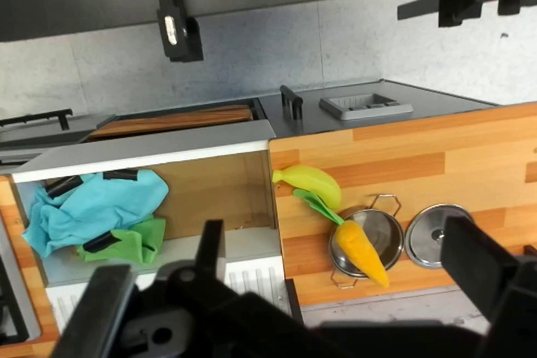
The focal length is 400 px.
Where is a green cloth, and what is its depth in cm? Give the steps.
Pixel: (136, 249)
Endpoints: (92, 260), (164, 234)
Size in the image = √((164 − 92)² + (260 − 234)²) = 77 px
Physical size ≈ 10.6 cm
Distance from the camera = focal length × physical size / size in the image = 400 × 10.6 / 77 = 55.1 cm
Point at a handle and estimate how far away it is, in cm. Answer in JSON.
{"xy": [380, 195], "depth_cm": 53.9}
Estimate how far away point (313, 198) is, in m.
0.52
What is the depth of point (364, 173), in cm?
52.8
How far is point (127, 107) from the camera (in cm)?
106.9
